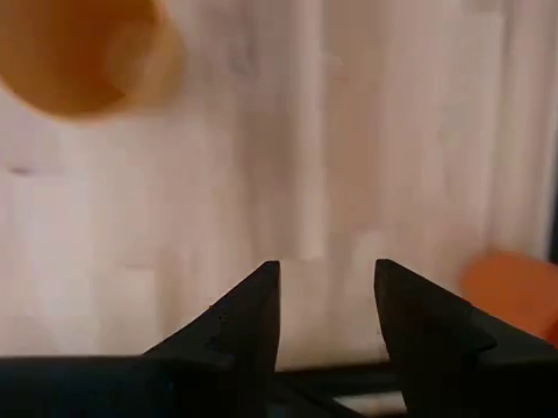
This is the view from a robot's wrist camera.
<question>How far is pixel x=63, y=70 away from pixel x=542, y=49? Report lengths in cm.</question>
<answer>31.9</answer>
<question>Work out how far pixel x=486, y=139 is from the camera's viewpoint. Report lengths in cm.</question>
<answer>28.0</answer>
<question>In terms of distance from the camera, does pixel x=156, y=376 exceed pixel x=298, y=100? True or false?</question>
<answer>false</answer>
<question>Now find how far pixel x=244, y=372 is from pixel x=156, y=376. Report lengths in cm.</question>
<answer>2.8</answer>
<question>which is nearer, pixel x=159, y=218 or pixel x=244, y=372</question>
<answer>pixel x=244, y=372</answer>
